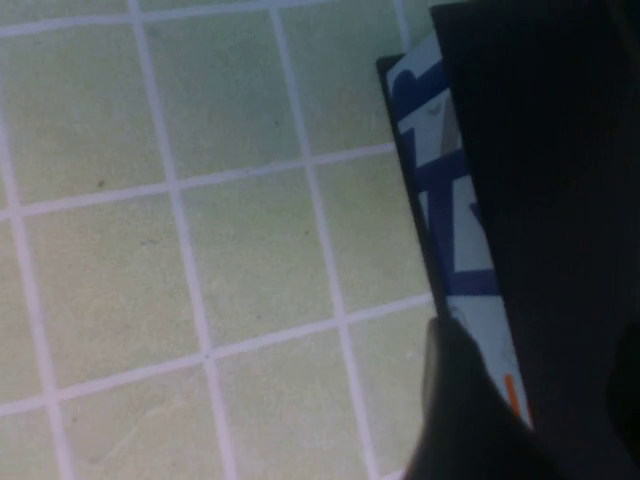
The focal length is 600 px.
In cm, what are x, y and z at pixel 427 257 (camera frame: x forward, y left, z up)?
(18.9, -3.4, -0.1)

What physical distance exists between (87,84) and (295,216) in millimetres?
67

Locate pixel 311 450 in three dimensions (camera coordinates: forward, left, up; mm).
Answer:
(175, 2, -57)

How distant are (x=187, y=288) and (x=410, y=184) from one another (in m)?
0.07

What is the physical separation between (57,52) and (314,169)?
7.7 centimetres

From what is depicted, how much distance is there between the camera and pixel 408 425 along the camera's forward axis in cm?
18.5

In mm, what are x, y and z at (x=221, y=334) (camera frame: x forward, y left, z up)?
(169, 27, -23)

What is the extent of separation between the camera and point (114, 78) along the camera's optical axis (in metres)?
0.17

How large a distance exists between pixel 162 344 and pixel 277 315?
0.107 feet

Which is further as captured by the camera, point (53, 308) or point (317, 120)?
point (317, 120)

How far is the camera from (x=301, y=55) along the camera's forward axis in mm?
185

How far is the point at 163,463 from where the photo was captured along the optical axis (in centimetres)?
16.2

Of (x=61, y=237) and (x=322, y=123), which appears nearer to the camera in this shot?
(x=61, y=237)

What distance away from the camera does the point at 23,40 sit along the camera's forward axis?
0.536ft

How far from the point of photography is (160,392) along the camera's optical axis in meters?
0.16

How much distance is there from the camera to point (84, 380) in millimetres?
159

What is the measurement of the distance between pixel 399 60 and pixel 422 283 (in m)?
0.07

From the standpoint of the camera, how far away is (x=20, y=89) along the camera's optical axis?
162mm

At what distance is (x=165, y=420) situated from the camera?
16.3 cm

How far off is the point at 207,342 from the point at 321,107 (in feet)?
0.26
